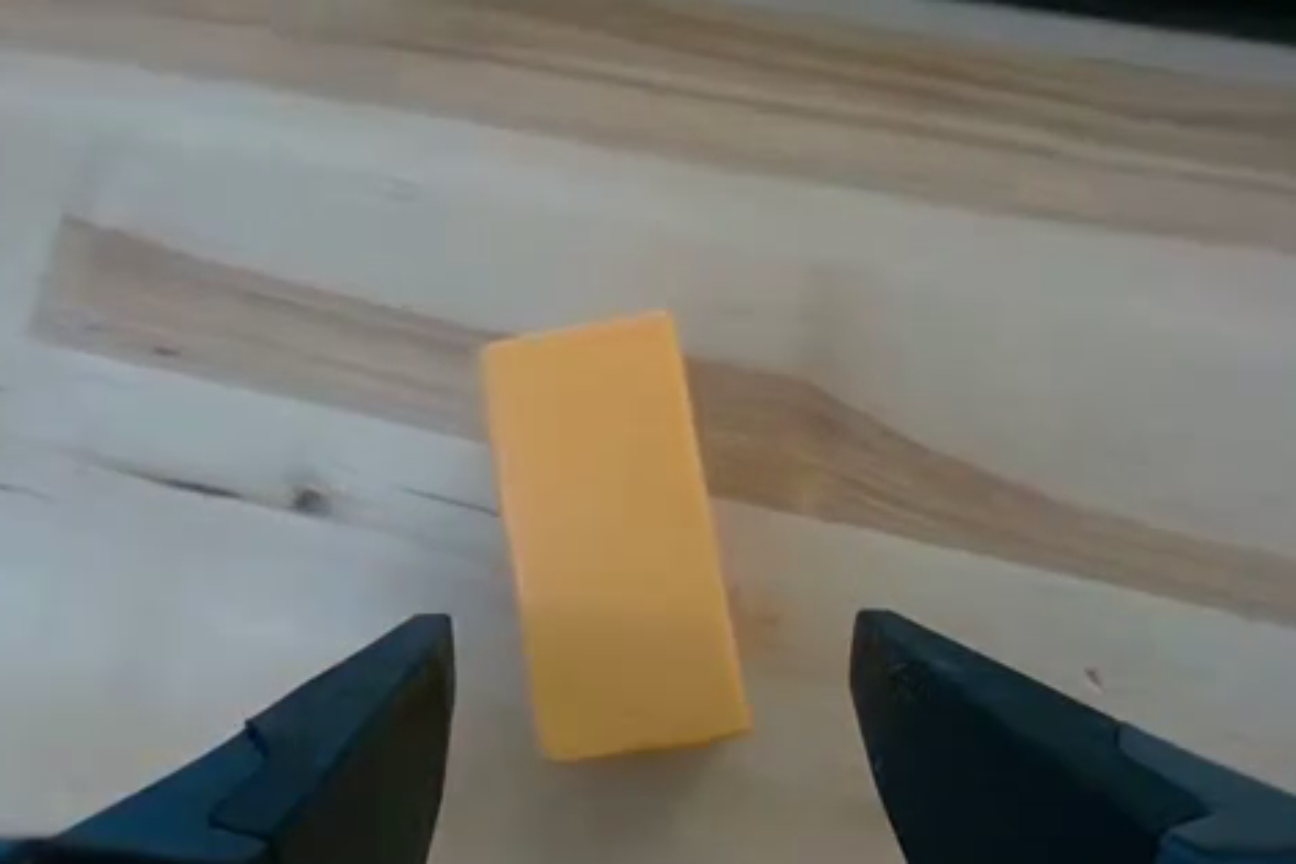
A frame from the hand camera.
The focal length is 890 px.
Verify: width of the orange block > 40 mm? Yes or no?
no
What's the depth of the orange block in this frame (millimeters)?
approximately 125 mm
What's the end-to-end length of the orange block (millimeters)?
approximately 60 mm
